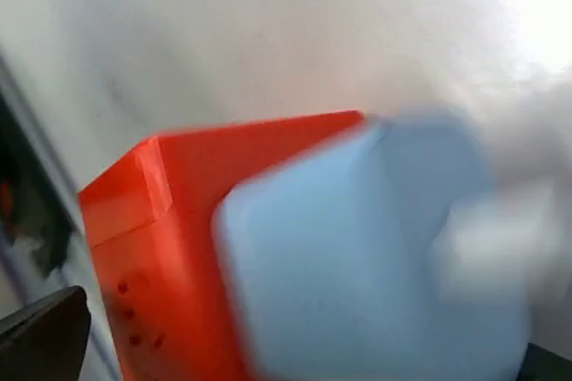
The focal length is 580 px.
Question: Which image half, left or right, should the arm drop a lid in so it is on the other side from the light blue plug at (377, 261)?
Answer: left

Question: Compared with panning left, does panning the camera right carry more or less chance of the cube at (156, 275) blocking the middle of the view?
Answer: less

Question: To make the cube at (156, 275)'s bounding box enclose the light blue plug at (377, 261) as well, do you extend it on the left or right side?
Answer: right

